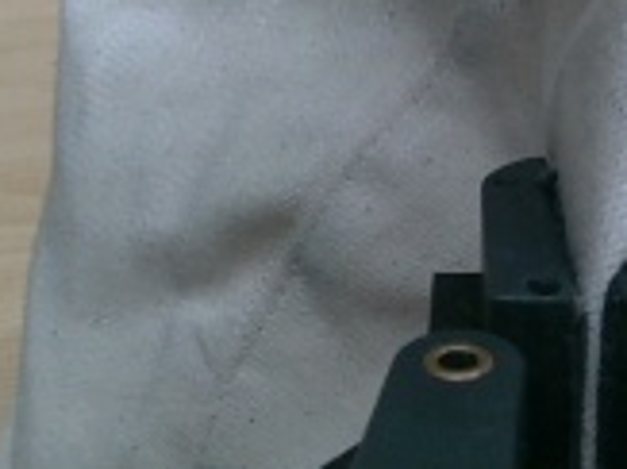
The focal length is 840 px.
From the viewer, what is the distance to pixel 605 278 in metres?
0.085

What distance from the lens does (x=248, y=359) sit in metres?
0.150

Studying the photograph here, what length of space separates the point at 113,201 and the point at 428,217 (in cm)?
5.3

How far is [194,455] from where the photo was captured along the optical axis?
0.149 m

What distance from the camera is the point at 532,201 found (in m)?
0.101

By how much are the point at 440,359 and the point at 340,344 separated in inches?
2.96

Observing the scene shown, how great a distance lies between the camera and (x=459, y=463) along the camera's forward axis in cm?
6.1

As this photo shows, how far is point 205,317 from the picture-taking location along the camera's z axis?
0.150m

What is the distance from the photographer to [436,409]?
0.067m

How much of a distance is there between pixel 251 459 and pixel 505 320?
8.0 centimetres

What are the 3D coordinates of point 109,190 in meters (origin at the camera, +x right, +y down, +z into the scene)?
(-0.033, -0.008, 0.148)

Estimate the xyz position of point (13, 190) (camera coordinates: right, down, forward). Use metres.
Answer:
(-0.095, -0.015, 0.294)

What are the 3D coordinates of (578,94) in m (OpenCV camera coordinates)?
(0.030, -0.016, 0.091)

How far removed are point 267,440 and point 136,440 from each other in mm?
22

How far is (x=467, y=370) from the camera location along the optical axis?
0.245 ft

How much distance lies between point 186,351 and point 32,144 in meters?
0.180

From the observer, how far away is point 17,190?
11.60 inches
